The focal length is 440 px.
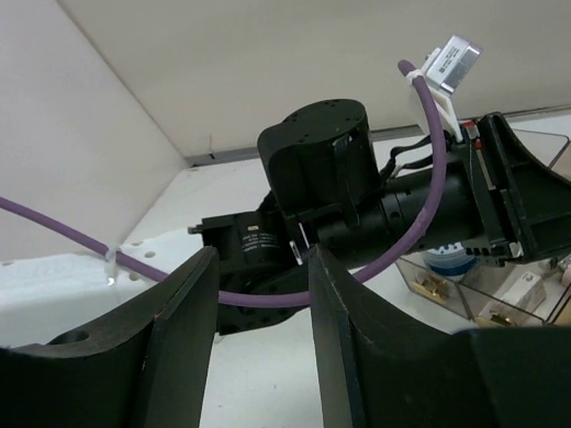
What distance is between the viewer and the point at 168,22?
0.778m

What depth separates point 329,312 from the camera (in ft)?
0.294

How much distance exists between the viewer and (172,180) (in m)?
1.038

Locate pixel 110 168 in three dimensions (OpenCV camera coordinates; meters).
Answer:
(-0.375, -0.098, 0.918)

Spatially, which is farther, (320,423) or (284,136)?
(320,423)

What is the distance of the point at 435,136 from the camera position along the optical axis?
0.262 m

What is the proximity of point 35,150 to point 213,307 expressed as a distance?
0.811 m

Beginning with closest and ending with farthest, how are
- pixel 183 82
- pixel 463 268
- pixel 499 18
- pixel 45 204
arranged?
pixel 463 268, pixel 499 18, pixel 45 204, pixel 183 82

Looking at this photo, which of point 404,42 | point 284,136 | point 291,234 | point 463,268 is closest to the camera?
point 284,136

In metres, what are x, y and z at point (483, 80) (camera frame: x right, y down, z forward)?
(0.295, -0.199, 0.639)

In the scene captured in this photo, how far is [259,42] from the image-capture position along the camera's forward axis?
738mm

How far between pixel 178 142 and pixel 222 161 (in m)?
0.132

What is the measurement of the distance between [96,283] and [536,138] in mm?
479

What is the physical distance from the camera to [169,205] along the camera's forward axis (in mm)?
949

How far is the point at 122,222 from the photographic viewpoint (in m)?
0.941

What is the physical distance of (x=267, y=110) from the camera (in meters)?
0.851

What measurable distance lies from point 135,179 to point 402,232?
2.645 feet

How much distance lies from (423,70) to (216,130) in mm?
707

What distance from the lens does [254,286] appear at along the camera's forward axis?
10.94 inches

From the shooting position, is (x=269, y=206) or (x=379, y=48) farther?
(x=379, y=48)

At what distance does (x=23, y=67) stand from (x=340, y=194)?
77.5 cm

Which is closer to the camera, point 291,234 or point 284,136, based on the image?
point 284,136

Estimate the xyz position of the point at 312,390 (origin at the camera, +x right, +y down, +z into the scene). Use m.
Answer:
(0.029, 0.189, 0.471)
